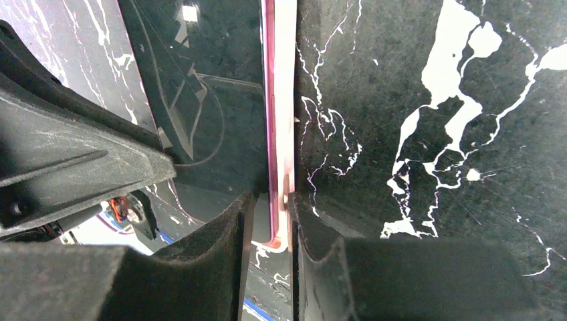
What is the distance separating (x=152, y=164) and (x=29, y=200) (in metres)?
0.06

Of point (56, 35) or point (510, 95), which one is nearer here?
point (510, 95)

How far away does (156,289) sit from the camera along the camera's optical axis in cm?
4.7

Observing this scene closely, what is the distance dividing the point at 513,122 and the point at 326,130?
0.06 m

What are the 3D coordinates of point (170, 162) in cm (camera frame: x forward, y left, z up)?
(16.5, 6.4, 0.1)

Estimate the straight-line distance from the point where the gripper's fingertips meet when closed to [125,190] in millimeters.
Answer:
79

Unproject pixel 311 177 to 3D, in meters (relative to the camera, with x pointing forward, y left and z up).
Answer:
(0.143, -0.014, -0.007)

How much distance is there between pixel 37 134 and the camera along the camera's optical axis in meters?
0.14

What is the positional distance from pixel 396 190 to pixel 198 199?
149 mm

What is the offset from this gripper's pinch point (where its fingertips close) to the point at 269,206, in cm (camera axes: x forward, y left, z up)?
(1.3, 0.0, -0.7)

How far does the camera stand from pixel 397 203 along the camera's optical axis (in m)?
0.12

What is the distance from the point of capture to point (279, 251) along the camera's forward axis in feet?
0.62

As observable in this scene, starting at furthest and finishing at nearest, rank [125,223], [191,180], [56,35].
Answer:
1. [125,223]
2. [56,35]
3. [191,180]

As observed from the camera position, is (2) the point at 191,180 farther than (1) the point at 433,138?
Yes

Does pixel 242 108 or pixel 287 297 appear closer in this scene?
pixel 242 108

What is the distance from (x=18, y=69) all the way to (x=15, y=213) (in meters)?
0.07

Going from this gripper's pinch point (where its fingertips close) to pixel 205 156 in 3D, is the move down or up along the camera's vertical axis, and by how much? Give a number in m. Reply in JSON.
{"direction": "up", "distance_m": 0.022}

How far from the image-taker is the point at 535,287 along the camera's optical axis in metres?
0.10

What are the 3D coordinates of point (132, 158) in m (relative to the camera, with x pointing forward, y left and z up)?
(0.154, 0.081, 0.003)

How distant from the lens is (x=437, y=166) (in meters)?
0.10

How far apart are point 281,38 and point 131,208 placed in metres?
0.28

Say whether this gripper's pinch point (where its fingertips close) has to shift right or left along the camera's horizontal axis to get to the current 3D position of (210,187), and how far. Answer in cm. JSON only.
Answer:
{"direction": "left", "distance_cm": 4.2}

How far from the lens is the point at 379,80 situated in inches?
3.99

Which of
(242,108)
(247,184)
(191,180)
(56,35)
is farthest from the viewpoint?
(56,35)

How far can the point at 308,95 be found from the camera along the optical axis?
0.398 feet

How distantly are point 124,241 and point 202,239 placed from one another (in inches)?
16.61

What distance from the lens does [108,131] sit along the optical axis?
0.15 m
